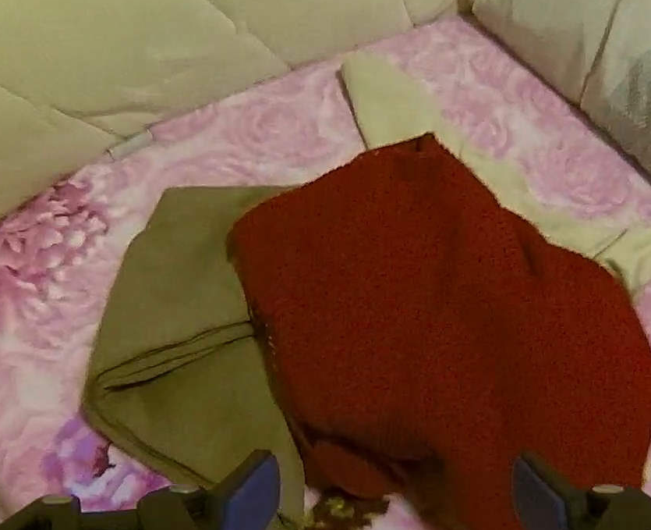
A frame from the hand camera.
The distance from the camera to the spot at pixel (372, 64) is 69.1 centimeters.
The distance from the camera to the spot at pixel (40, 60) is 45.0 centimeters.
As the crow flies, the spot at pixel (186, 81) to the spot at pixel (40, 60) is 17.1 centimeters.
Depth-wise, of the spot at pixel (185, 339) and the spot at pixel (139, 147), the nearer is the spot at pixel (185, 339).
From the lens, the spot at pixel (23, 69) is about 44.3 centimeters away.
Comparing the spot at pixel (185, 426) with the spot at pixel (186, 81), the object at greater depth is the spot at pixel (186, 81).
